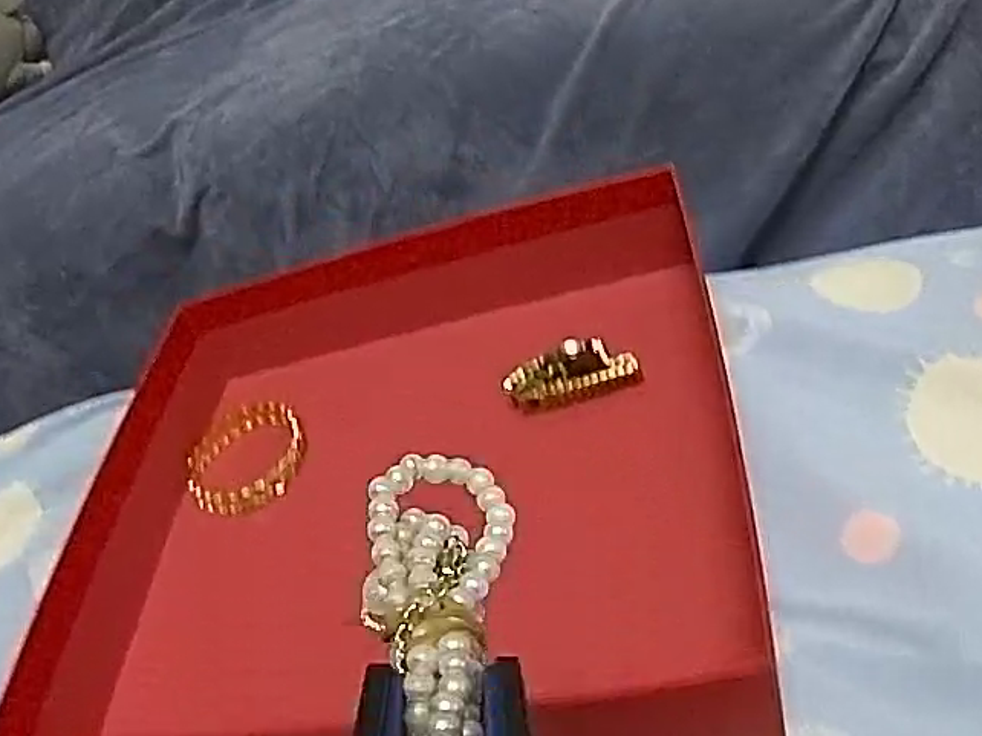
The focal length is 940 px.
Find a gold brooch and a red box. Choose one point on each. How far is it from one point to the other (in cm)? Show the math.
Gold brooch: pixel (571, 372), depth: about 35.5 cm
Red box: pixel (196, 655), depth: about 33.5 cm
Offset in the image plane: about 17.5 cm
Depth offset = 35.5 - 33.5 = 2.0 cm
Total distance = sqrt(offset in the image plane^2 + depth offset^2) = sqrt(17.5^2 + 2.0^2) = 17.6 cm
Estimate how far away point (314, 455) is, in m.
0.395
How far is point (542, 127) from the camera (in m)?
0.761
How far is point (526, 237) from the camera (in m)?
0.395
